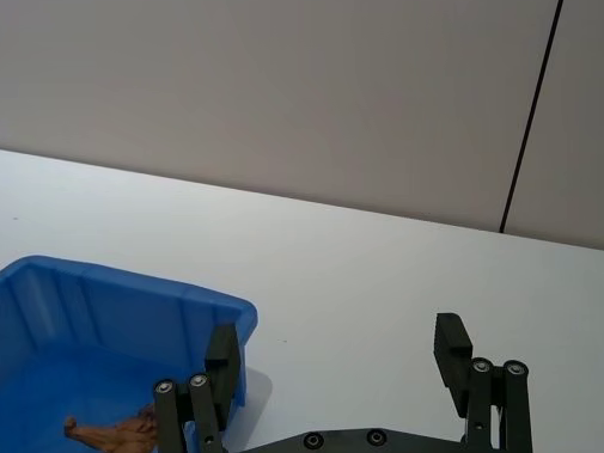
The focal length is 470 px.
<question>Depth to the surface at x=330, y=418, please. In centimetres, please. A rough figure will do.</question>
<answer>31</answer>
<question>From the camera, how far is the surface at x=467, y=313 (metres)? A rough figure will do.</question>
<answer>0.39</answer>
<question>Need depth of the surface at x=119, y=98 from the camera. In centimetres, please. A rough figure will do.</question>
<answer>55</answer>
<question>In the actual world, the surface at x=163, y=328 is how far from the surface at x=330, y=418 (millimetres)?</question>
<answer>127</answer>
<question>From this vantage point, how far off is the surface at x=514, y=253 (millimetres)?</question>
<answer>455</answer>
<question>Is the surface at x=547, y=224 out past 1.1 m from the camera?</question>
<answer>Nope.</answer>
